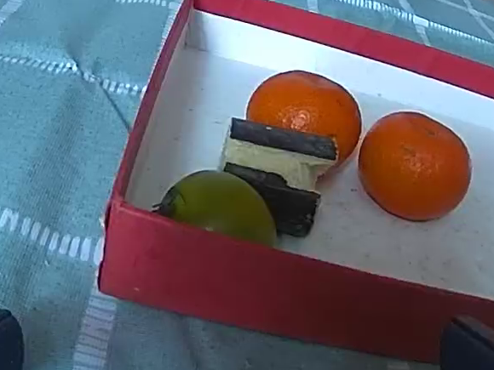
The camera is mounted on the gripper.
Input: If this image were projected onto a see-through screen, is the red-rimmed white tray @ (375, 282) on the right or left for viewers behind the screen?
Output: left
Input: To push the orange fruit @ (412, 163) away from the green fruit @ (218, 202), should I put my hand on the left or right side of the orange fruit @ (412, 163), as seen from the camera?
Output: left
Input: Would 'it's to the right of the green fruit @ (218, 202)' be a correct hint for locating the orange fruit @ (412, 163) in this photo?
Output: yes
